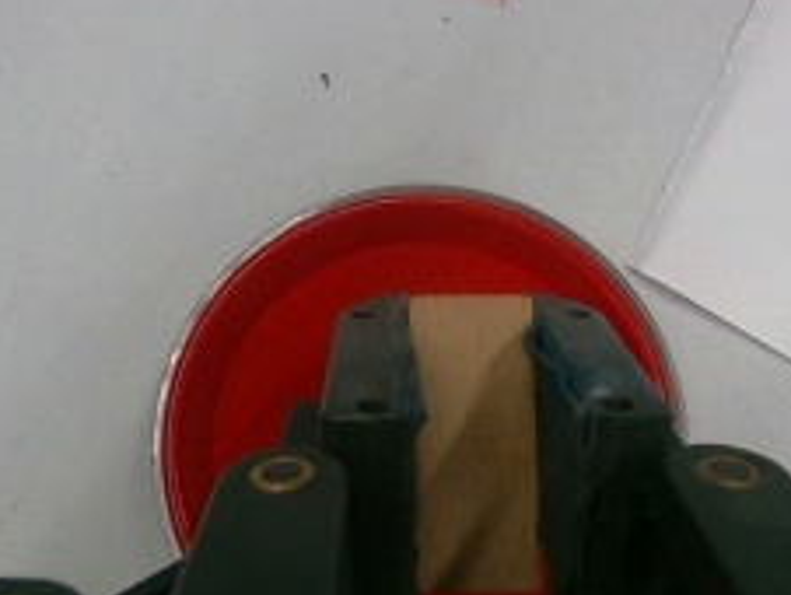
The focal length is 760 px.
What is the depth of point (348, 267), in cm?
11.8
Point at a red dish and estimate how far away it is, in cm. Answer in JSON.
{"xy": [264, 383], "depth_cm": 11.6}
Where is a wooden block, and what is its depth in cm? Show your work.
Pixel: (477, 449)
Endpoints: (473, 294), (481, 591)
Apparent size = √((481 − 473)² + (591 − 294)²) = 297 px
Real size ≈ 4.0 cm
Depth = focal length × real size / apparent size = 760 × 4.0 / 297 = 10.2 cm
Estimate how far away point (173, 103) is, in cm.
13.6
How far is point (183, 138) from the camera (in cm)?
13.5
